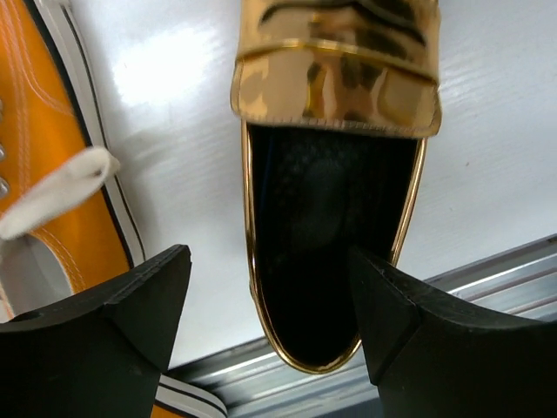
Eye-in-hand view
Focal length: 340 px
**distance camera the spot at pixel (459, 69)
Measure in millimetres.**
It's 194 mm away.

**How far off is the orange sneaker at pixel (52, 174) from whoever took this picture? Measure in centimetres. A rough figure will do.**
The orange sneaker at pixel (52, 174) sits about 17 cm away.

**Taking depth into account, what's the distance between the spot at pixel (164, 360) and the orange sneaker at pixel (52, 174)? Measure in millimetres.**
They're about 112 mm apart.

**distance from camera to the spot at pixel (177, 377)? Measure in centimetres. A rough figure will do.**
Maybe 29 cm.

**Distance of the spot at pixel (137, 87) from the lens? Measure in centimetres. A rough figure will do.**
Roughly 19 cm from the viewpoint.

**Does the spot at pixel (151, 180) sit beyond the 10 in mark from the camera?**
No

